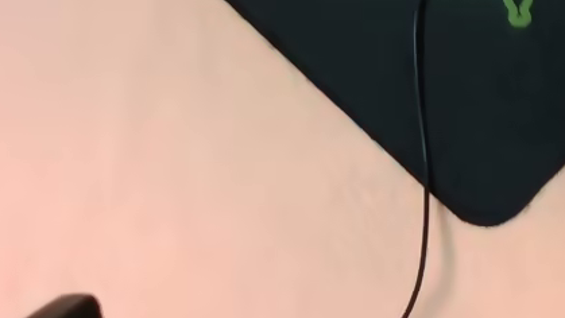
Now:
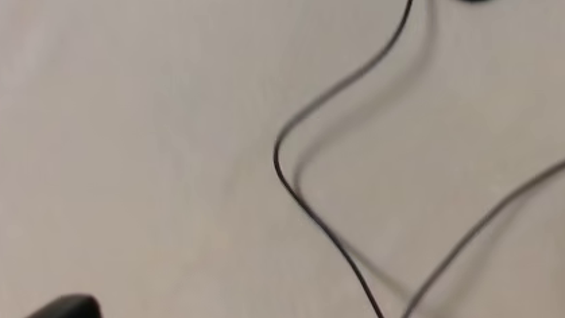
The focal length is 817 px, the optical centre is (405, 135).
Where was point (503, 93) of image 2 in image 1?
out of view
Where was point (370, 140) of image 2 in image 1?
out of view
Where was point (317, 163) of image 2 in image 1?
out of view
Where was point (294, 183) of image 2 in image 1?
out of view
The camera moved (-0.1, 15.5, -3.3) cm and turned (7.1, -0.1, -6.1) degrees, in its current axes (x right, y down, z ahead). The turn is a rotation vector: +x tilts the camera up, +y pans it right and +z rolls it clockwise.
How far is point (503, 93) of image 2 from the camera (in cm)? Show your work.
Match in image 1: out of view, so can't triangulate
Depth ≈ 39.4 cm
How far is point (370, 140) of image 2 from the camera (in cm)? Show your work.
Match in image 1: out of view, so can't triangulate
Depth ≈ 39.7 cm
